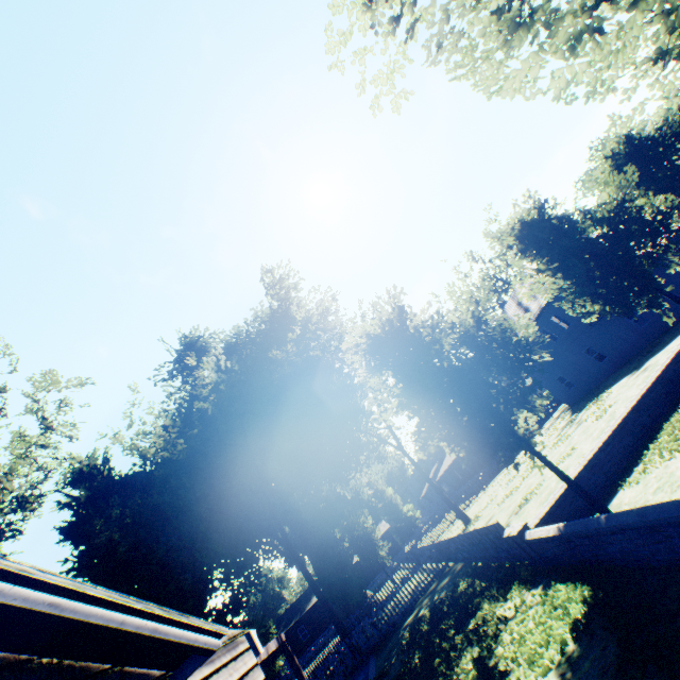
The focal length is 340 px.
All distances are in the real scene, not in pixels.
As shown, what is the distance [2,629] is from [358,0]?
6148 mm

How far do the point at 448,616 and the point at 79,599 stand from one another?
508 inches

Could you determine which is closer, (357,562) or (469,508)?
(469,508)

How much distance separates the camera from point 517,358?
8.14 metres

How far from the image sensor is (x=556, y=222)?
11508 millimetres

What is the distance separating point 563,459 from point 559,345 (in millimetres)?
16346

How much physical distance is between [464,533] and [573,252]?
35.3 ft

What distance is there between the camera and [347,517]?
36.7m

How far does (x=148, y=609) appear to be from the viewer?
3.07 m

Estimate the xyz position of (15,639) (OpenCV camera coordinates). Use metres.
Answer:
(-2.28, 2.10, 2.39)

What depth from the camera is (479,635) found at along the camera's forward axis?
8281 mm

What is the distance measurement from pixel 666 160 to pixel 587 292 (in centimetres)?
775

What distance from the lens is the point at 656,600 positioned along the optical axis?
470 cm

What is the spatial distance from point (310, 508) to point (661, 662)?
237 feet

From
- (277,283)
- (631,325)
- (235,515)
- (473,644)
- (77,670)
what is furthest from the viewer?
(277,283)

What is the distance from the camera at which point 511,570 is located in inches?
400

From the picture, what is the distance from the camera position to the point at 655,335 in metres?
22.9

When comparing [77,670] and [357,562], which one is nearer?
[77,670]

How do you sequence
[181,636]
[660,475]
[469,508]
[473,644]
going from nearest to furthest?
1. [181,636]
2. [660,475]
3. [473,644]
4. [469,508]

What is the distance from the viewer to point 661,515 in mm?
4562

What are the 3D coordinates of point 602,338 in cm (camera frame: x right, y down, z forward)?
(2013, -12, 2603)

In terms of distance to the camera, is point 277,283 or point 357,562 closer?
point 277,283

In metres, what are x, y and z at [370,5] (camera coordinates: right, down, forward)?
(0.31, -3.45, 3.51)
